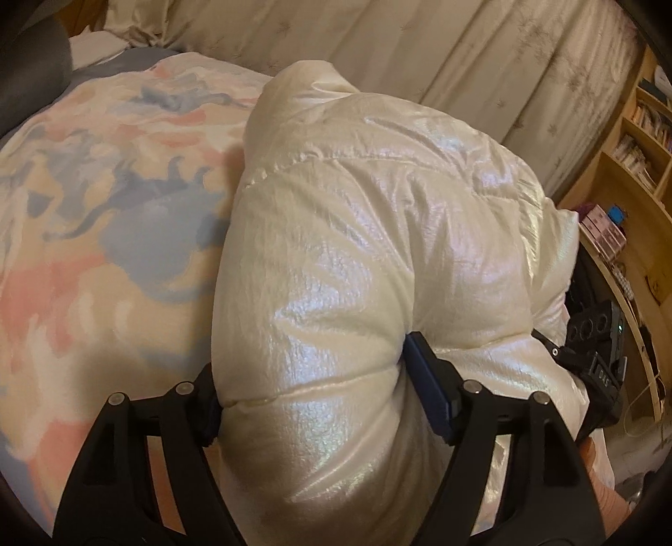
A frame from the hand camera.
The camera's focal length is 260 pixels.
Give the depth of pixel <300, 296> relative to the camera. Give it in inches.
Approximately 3.4 in.
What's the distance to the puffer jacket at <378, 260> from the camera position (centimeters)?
Close to 10.5 cm.
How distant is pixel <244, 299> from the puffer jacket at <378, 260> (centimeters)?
Straight line: 5.5 cm.
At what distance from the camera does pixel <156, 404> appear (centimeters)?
Estimated at 6.2 cm.
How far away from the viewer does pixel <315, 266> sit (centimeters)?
Approximately 9.2 cm.
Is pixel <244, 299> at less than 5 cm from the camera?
nope
